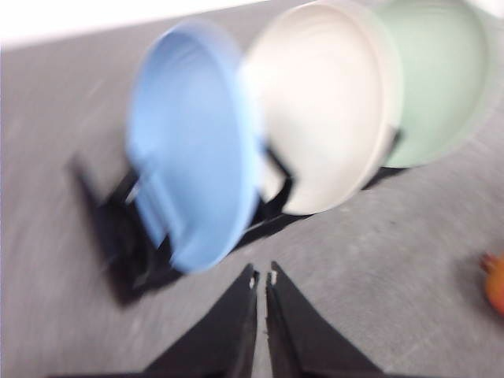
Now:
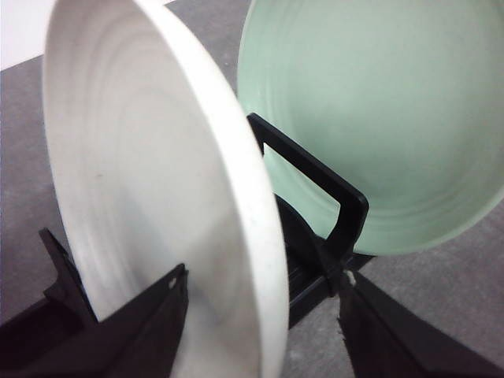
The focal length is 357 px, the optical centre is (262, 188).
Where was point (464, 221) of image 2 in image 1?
[442, 148]
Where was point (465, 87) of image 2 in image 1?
[454, 87]
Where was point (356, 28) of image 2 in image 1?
[404, 49]
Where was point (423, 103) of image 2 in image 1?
[432, 92]
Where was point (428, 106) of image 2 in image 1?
[434, 94]
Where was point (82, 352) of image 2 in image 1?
on the gripper
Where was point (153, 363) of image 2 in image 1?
on the gripper
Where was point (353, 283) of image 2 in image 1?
on the gripper
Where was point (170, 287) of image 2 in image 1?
on the gripper
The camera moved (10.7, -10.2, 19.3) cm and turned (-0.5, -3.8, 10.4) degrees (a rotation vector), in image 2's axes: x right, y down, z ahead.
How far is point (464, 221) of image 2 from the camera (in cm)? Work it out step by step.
Same point in image 1: (442, 148)
Lens distortion: small
With the camera's turn undone = (442, 148) rotated by (0.5, 3.8, -10.4) degrees = (462, 108)
Parallax in y = 108 - 221 = -113 px
Pixels from centre = 108 - 188 = -80 px
Depth = (focal length * move down - pixels from centre * move ahead) / parallax = (357 * (-10.2) - (-80) * 19.3) / (-113) = (-3641.4 - (-1544)) / (-113) = -2097.4 / (-113) = 18.6 cm
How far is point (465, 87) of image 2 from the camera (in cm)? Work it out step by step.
Same point in image 1: (454, 87)
Lens distortion: small
With the camera's turn undone = (454, 87) rotated by (0.5, 3.8, -10.4) degrees = (463, 43)
Parallax in y = 43 - 87 = -44 px
Pixels from centre = 43 - 188 = -145 px
Depth = (focal length * move down - pixels from centre * move ahead) / parallax = (357 * (-10.2) - (-145) * 19.3) / (-44) = (-3641.4 - (-2798.5)) / (-44) = -842.9 / (-44) = 19.2 cm
